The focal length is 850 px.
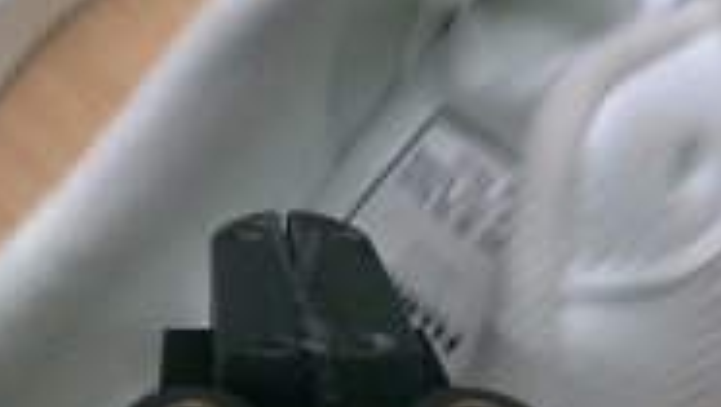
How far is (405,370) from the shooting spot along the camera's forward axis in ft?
0.258

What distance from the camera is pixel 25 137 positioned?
0.218 m

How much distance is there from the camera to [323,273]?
0.094 meters

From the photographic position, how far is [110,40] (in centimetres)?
23.0

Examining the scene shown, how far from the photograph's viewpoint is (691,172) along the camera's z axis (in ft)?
0.346

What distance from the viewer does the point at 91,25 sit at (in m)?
0.233

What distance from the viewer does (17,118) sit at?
22.2 cm

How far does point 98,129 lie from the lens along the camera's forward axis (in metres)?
0.217
